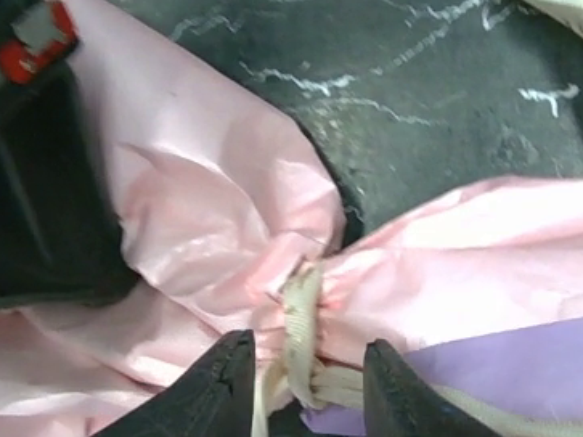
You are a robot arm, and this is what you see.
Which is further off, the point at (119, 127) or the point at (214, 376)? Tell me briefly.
The point at (119, 127), I'd say.
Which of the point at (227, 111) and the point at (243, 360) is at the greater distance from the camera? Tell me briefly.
The point at (227, 111) is deeper.
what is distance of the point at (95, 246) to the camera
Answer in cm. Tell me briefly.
The point at (95, 246) sits about 18 cm away.
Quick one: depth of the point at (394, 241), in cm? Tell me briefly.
Close to 17 cm.
